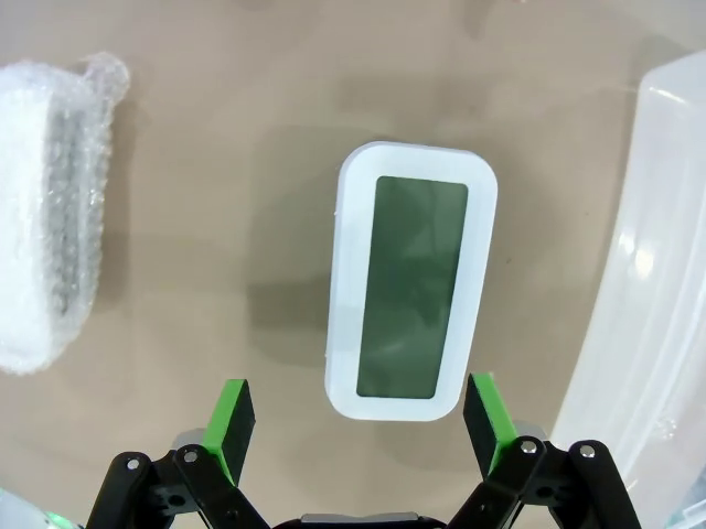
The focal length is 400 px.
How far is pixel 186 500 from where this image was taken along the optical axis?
9.0 centimetres

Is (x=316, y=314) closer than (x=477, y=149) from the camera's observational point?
No

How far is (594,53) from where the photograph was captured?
189mm

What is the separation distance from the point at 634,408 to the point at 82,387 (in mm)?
439

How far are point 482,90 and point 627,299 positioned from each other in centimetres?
17.2

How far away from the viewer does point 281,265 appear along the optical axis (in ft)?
0.728

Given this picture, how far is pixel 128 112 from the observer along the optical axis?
19.3 cm

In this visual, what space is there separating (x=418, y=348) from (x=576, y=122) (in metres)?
0.162

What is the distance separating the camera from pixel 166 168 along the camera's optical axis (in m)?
0.203

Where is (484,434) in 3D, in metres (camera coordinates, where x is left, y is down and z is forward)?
(-0.040, 0.049, 0.111)

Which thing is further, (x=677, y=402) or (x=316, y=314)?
(x=677, y=402)

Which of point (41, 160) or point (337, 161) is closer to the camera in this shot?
point (41, 160)

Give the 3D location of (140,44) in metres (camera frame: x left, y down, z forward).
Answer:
(0.122, -0.131, 0.181)

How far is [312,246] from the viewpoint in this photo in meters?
0.219

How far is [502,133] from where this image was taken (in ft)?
0.669

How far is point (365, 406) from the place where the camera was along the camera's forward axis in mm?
197

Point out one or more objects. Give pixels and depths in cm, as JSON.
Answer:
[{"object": "bare clock", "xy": [410, 287], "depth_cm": 17.9}]

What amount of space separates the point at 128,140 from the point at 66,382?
7.43 inches
